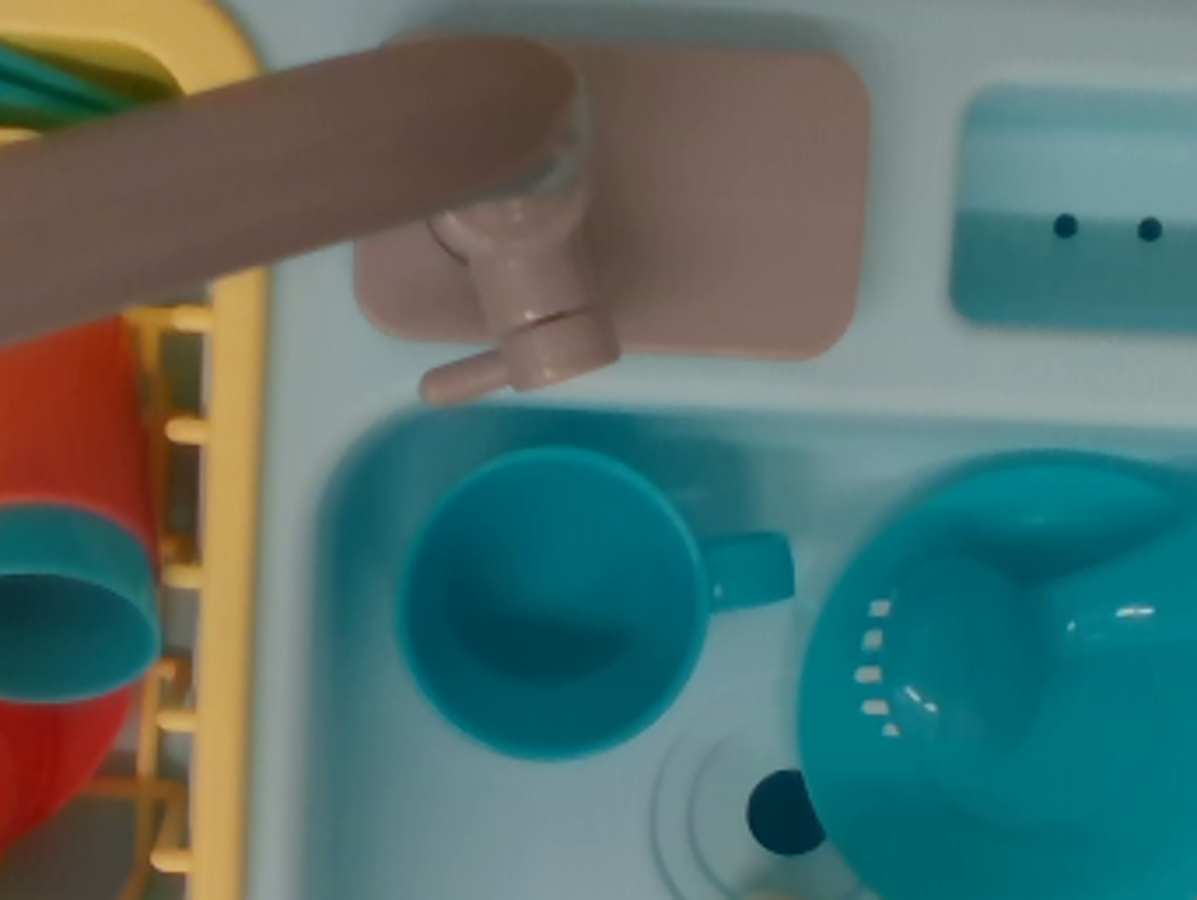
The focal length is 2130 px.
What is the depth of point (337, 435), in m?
0.369
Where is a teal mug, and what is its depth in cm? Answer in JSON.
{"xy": [561, 593], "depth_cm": 43.4}
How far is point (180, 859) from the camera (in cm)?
37.1
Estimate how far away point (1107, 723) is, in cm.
43.3
